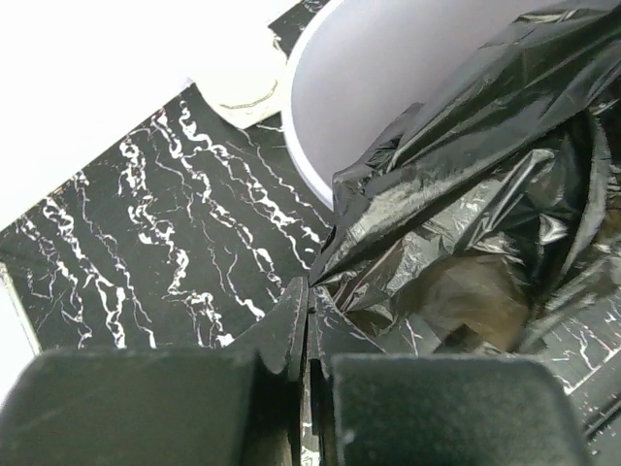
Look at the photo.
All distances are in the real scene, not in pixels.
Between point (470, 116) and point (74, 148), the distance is 64.5 cm.
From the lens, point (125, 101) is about 60.6 cm away.
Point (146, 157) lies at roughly 62.8 cm from the camera.
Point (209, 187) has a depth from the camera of 58.7 cm.
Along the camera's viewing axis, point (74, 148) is 60.9 cm out.
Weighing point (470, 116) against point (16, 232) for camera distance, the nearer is point (470, 116).
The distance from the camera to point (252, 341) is 8.4 cm.
